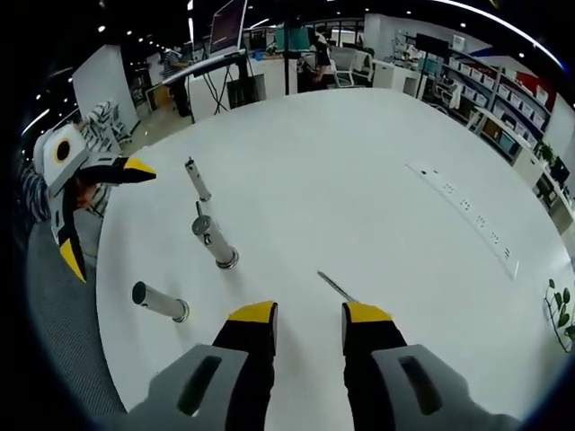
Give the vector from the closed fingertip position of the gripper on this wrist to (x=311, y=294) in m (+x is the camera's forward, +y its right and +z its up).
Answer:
(0.042, 0.007, -0.008)

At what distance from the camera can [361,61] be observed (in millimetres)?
2201

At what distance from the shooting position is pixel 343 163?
0.938 ft

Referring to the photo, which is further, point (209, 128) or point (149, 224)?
point (209, 128)

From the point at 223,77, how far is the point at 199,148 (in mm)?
1663

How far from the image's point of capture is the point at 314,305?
0.16 metres

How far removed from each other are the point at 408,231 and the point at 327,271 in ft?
0.38

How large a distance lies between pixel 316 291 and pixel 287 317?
0.120 ft

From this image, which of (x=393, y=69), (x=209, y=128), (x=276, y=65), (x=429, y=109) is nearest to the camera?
(x=209, y=128)

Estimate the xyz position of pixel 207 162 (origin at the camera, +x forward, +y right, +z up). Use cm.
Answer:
(29.9, -16.2, 10.0)

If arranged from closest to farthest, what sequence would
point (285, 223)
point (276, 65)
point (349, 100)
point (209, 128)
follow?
point (285, 223) → point (209, 128) → point (349, 100) → point (276, 65)

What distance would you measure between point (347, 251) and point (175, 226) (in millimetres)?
219

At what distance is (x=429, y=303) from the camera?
152 millimetres

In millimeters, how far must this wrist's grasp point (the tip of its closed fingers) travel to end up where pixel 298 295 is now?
43

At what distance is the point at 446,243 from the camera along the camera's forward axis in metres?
0.19

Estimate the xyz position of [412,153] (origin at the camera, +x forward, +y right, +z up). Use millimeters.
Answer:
(315, 226, 131)

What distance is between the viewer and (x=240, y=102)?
78.49 inches

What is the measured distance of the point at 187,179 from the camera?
27.6cm

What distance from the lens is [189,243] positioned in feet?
0.66

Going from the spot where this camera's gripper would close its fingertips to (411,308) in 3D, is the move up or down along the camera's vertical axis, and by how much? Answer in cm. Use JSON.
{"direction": "down", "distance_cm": 2.7}

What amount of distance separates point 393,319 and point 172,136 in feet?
1.97

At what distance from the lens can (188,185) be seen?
0.870 ft

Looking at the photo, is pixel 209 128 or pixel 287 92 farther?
pixel 287 92

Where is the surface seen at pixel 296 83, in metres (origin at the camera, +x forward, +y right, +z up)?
(1.703, -0.038, 1.503)

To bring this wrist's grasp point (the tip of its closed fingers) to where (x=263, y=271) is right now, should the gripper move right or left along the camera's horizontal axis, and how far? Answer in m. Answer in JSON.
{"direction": "left", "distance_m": 0.040}

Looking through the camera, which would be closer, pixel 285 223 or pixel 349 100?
pixel 285 223

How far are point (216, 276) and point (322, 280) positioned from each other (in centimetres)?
10.8
